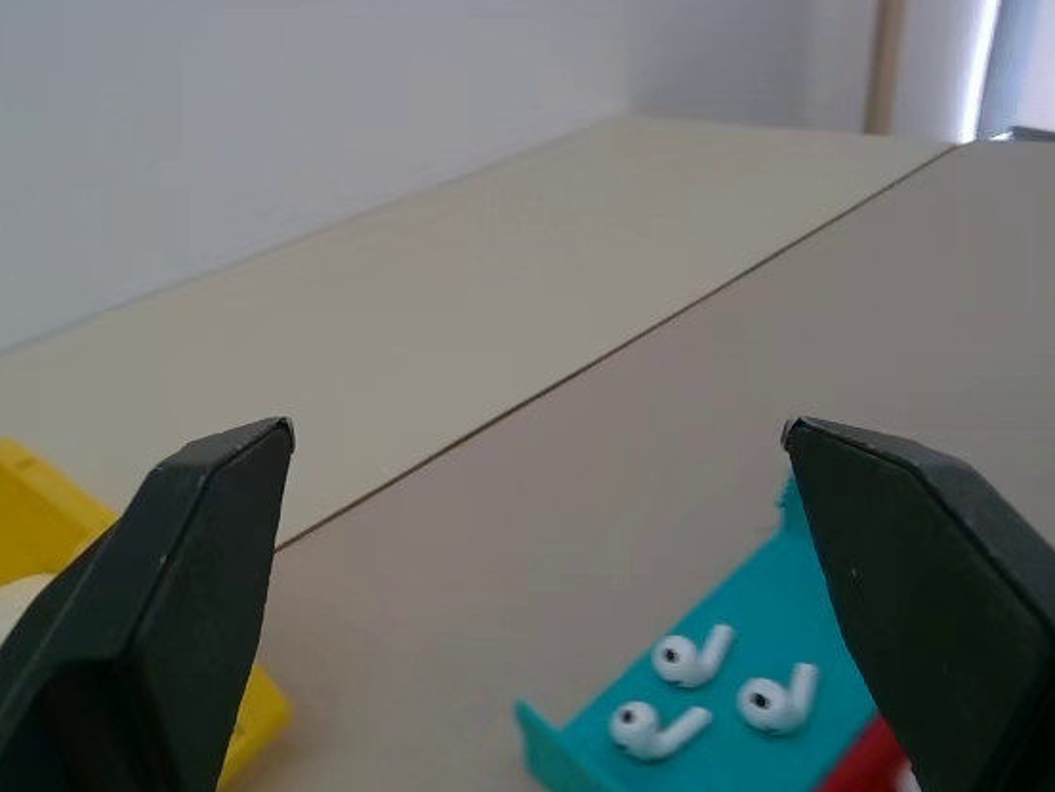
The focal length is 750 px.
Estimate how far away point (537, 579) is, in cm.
29.9
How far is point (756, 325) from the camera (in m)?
0.45
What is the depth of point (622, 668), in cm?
25.6
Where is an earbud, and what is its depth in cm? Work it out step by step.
Location: (678, 661)
Edges: (655, 667), (726, 651)
Apparent size = √((726 − 655)² + (667 − 651)²) = 73 px
Physical size ≈ 2.5 cm
Depth = focal length × physical size ÷ apparent size = 750 × 2.5 ÷ 73 = 25.7 cm
